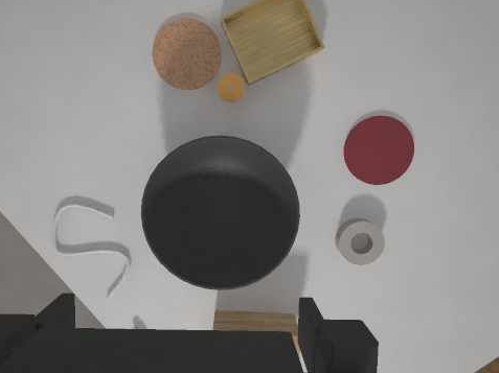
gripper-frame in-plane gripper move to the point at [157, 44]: 3.2 inches left; 8.7 inches up
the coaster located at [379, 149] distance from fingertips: 16.1 inches
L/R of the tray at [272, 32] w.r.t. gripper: right
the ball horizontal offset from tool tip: 0.8 inches right
